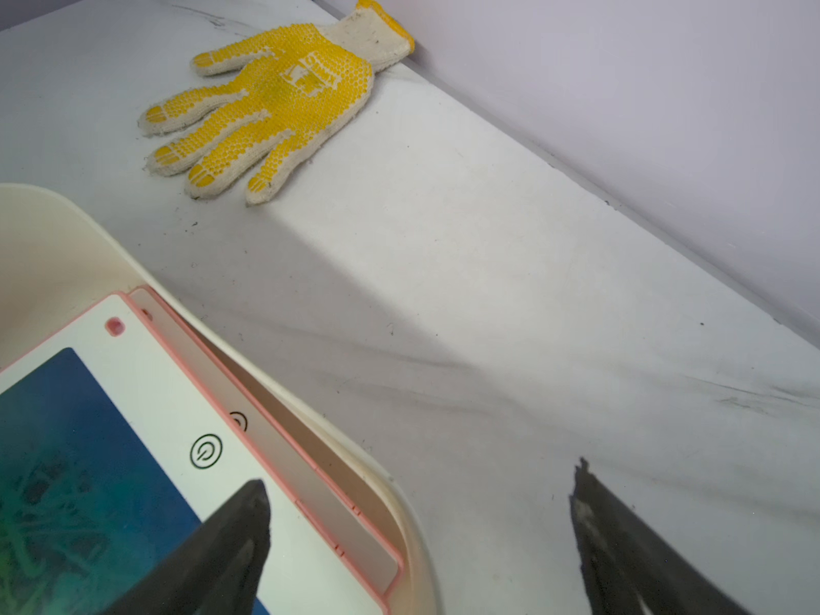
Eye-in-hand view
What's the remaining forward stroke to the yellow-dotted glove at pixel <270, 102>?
Around 250 millimeters to go.

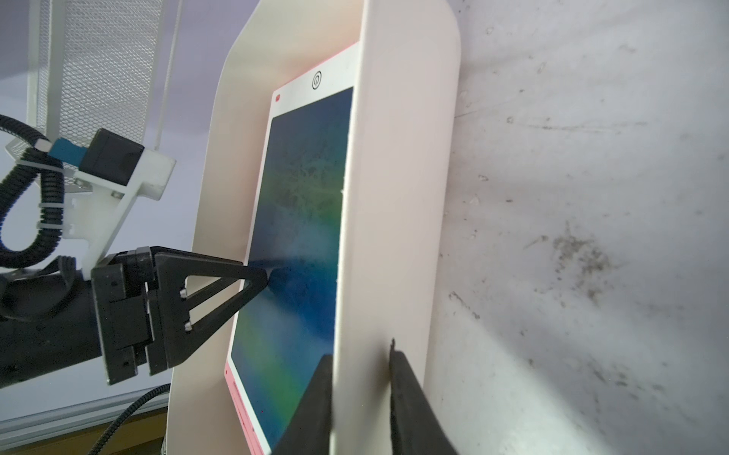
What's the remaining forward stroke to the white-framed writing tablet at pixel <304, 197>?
Around 105 millimeters to go.

